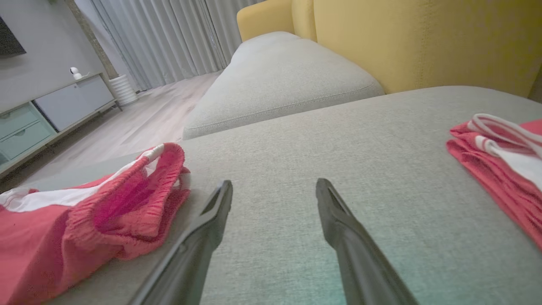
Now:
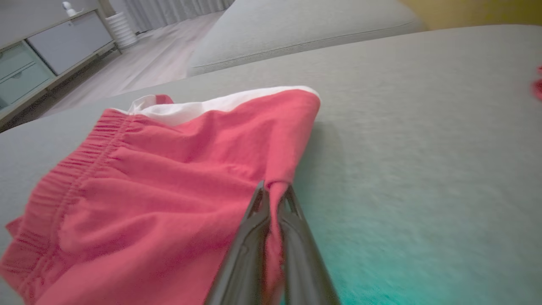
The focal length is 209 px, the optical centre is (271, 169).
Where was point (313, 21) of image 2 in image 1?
[289, 88]
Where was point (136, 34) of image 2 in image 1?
[136, 92]
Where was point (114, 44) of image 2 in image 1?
[115, 102]
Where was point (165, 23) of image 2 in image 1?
[164, 82]
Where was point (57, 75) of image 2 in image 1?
[59, 132]
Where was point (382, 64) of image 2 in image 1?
[336, 131]
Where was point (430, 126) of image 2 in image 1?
[366, 182]
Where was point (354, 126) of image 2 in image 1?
[311, 184]
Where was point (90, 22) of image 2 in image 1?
[94, 84]
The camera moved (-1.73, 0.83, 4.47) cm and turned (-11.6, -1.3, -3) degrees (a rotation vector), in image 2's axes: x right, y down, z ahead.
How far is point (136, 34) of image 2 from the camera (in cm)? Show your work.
Match in image 1: (136, 92)
Lens distortion: small
Corrected for the turn = (136, 92) rotated by (11.6, 1.3, 3) degrees = (134, 33)
Shift in x = 134 − 136 = -2 px, too small to triangulate
Depth ≈ 315.0 cm
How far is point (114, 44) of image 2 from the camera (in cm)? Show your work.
Match in image 1: (115, 102)
Lens distortion: too large to triangulate
Depth ≈ 232.6 cm
